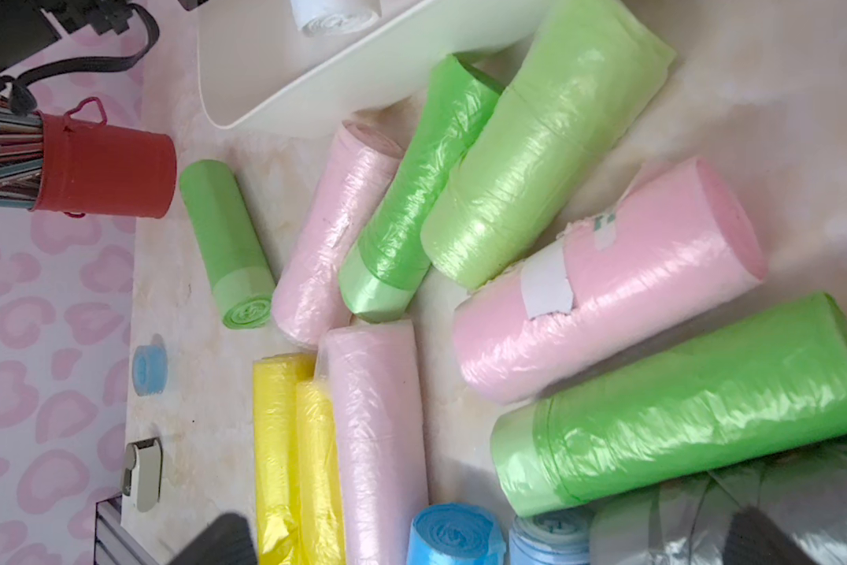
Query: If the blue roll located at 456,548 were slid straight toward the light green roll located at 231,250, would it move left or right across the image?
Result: left
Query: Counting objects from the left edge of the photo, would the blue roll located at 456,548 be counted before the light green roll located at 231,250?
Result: no
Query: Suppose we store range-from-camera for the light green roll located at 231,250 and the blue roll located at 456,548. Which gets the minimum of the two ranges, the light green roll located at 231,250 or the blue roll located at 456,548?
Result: the blue roll
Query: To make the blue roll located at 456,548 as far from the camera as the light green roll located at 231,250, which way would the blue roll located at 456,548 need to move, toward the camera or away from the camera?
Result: away from the camera
